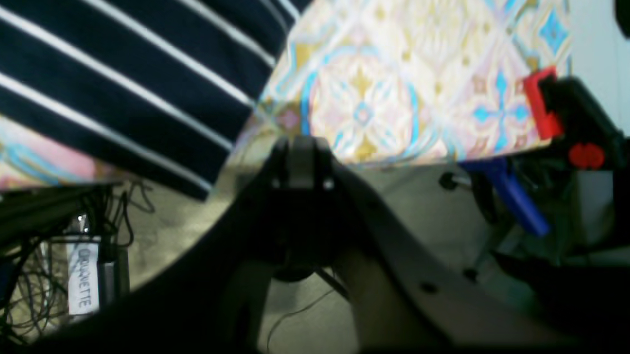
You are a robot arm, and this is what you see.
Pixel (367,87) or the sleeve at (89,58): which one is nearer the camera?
Measured from the camera, the closer of pixel (367,87) and the sleeve at (89,58) is the sleeve at (89,58).

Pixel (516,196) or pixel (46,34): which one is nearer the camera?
Measured from the camera, the closer of pixel (516,196) and pixel (46,34) is pixel (46,34).

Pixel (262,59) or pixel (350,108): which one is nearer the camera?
Measured from the camera, the closer of pixel (262,59) and pixel (350,108) is pixel (262,59).

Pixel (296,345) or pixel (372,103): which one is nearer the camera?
Measured from the camera, the closer of pixel (296,345) and pixel (372,103) is pixel (372,103).

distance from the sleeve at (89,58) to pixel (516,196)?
The distance from the sleeve at (89,58) to pixel (516,196) is 36.8 cm.

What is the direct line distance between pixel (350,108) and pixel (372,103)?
The segment joining pixel (350,108) and pixel (372,103) has a length of 1.7 cm.

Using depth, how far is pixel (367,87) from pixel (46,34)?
The actual distance between pixel (367,87) and pixel (46,34) is close to 16.8 cm.

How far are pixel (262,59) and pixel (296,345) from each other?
Pixel (262,59) and pixel (296,345) sit about 102.1 cm from each other.

